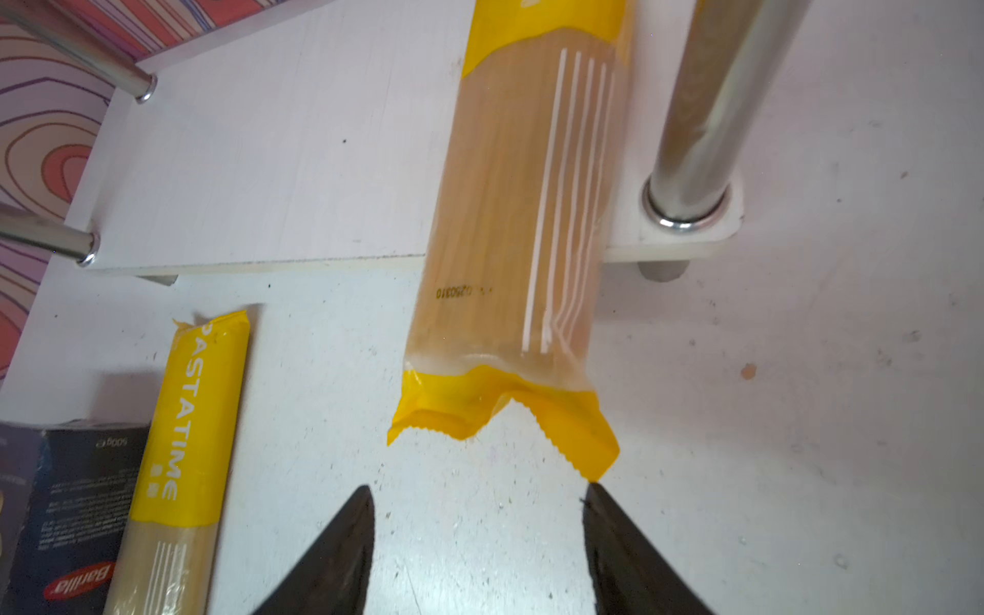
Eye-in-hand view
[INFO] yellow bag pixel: (x=511, y=212)
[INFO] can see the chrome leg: Yes
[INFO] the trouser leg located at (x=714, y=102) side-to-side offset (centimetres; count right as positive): Not in frame
